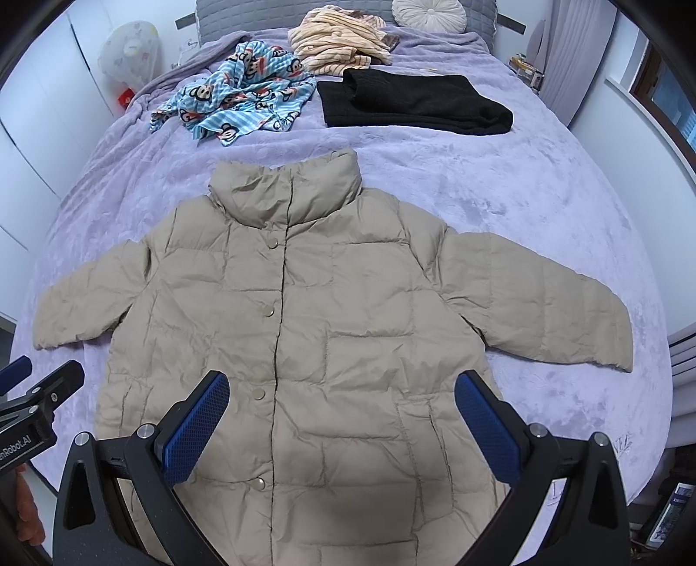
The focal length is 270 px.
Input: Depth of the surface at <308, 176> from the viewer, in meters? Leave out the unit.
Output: 0.345
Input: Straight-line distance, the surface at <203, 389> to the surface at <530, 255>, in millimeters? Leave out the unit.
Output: 399
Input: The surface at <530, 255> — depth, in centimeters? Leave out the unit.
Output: 31.2
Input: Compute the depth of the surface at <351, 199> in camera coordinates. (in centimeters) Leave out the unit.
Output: 34.6
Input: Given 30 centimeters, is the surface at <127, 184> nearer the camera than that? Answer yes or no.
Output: No.
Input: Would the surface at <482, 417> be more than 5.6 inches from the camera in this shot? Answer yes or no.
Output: No.
